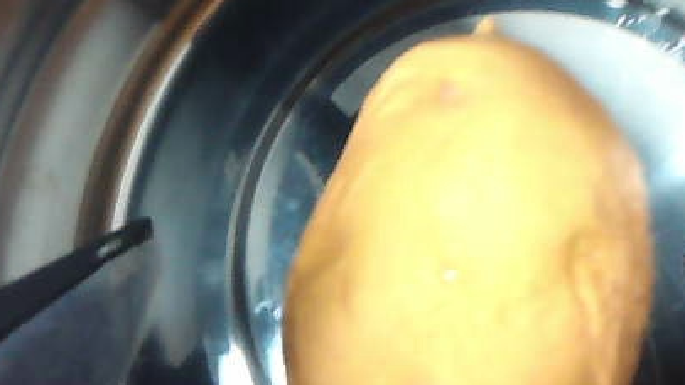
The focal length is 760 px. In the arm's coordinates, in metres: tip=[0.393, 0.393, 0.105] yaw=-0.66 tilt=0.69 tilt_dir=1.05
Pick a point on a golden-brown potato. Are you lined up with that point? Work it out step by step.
Golden-brown potato: at (466, 198)
Spot straight below the gripper: (426, 239)
Gap right in the image ≈ 0.008 m
Gap up in the image ≈ 0.003 m
Image right, in the arm's axes = (cos(yaw), sin(yaw)) = (cos(-0.66), sin(-0.66)) = (0.790, -0.613)
Image up, in the arm's axes = (-sin(yaw), cos(yaw)) = (0.613, 0.790)
Move = gap right × image right + gap up × image up = 0.008 × (0.790, -0.613) + 0.003 × (0.613, 0.790) = (0.008, -0.003) m
Goal = tip + move = (0.393, 0.393) + (0.008, -0.003) = (0.401, 0.390) m
Length of the move = √(0.008² + (-0.003)²) = 0.009 m
Lined up (within 0.02 m)? 0.009 < 0.02, so yes
